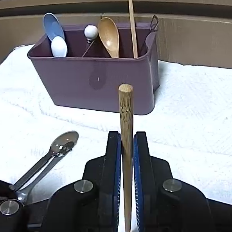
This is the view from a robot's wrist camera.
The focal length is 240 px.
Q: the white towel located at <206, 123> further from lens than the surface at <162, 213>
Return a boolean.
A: true
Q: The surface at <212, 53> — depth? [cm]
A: roughly 37.3 cm
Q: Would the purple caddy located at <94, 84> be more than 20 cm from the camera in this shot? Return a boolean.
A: true
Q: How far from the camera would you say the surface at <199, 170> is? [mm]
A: roughly 278 mm
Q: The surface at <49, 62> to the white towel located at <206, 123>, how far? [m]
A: roughly 0.239 m
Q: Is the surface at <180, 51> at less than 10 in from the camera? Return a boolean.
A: false
